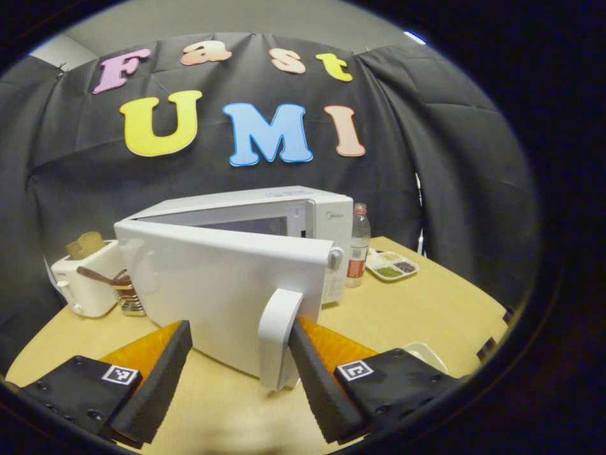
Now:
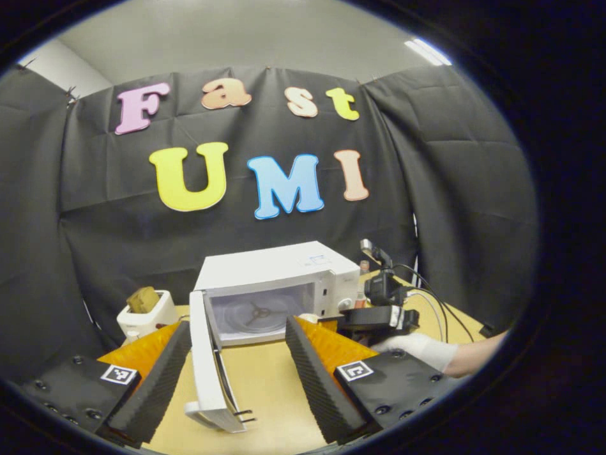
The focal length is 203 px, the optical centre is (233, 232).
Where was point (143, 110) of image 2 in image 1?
[122, 71]
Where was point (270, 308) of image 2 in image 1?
hidden
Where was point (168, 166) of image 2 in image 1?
[137, 114]
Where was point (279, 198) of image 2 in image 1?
[259, 145]
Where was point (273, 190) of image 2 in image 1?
[252, 136]
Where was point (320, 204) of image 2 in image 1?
[308, 156]
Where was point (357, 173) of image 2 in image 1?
[352, 129]
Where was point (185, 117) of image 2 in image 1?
[162, 73]
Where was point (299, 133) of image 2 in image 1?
[284, 85]
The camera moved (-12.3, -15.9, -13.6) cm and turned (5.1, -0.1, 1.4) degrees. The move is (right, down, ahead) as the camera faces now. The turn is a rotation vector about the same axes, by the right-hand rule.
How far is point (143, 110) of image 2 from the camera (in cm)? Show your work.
Same point in image 1: (122, 71)
Lens distortion: too large to triangulate
Estimated depth ~ 83.0 cm
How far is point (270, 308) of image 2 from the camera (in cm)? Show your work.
Same point in image 1: hidden, so can't triangulate
Estimated depth ~ 70.8 cm
